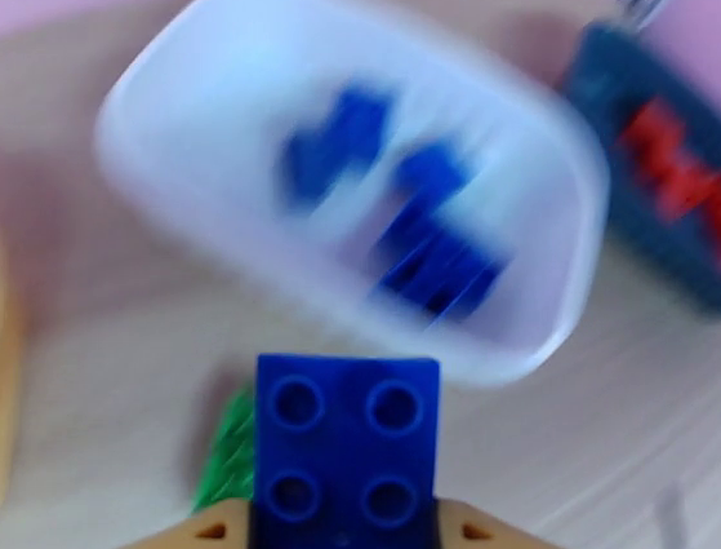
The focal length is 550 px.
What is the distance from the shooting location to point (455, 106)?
310 mm

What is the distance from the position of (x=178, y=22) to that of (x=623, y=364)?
0.333 meters

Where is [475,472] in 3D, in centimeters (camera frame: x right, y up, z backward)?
(6.2, -10.5, -27.2)

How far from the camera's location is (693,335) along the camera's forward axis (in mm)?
347

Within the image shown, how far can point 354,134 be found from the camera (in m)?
0.281

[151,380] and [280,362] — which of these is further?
[151,380]

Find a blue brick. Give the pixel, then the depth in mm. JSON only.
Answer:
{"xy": [346, 477], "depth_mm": 85}

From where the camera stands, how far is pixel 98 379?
0.238 meters

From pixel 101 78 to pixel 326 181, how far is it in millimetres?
163

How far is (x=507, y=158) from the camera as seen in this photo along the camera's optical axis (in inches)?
12.66

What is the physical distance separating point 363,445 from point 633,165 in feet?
1.236

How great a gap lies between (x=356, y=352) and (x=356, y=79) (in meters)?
0.165

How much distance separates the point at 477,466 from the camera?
10.76 inches

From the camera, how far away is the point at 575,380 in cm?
30.6

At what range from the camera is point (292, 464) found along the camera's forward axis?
8.6cm

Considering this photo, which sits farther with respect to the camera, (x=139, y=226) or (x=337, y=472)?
(x=139, y=226)

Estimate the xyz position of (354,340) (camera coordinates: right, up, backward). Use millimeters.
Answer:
(-3, -34, -280)

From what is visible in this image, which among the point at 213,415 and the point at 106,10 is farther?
the point at 106,10
